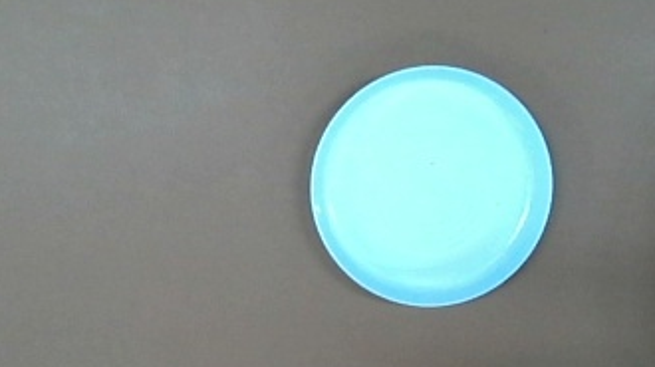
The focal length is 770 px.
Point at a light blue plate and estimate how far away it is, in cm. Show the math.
Location: (431, 175)
Edge pixels: (312, 186), (552, 186)
Size in pixels = 552 - 312 = 240 px
Actual size: about 18.5 cm
Distance from the camera = focal length * actual size / size in pixels = 770 * 18.5 / 240 = 59.4 cm
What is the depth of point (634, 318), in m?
0.618
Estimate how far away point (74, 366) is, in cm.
65.3
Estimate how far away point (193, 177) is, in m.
0.624
